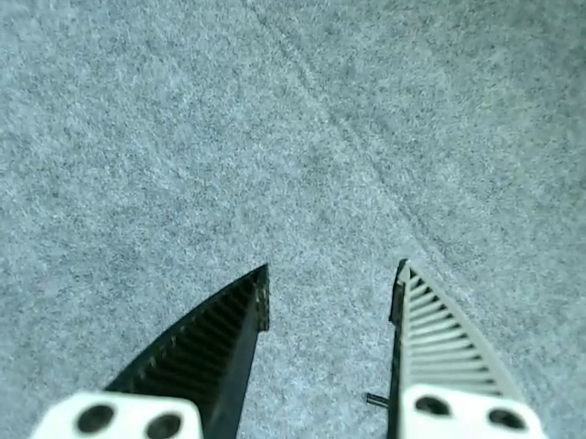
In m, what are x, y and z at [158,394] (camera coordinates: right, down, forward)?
(-0.026, 0.033, 0.080)

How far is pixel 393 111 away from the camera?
0.668ft

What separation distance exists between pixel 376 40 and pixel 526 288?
15.1 centimetres

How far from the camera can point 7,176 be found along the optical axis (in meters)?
0.203

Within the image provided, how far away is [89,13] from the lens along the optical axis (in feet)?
0.629

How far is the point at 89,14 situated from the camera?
19.2 centimetres

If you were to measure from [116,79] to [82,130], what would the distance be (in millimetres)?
30

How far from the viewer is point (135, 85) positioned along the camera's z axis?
198 millimetres

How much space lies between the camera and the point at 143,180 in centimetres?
20.5

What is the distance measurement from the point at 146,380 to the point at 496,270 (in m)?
0.194

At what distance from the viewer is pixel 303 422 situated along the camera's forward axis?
23.2 cm

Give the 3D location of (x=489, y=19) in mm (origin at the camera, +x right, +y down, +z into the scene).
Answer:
(94, -96, 198)

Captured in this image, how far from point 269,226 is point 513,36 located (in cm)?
15.0

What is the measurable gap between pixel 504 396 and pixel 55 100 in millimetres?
214

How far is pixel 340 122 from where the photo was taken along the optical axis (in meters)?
0.204

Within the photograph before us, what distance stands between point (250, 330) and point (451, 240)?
0.460 ft

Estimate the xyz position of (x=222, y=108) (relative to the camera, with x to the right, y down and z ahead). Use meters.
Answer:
(-0.034, -0.055, 0.201)

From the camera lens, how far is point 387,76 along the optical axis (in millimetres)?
201
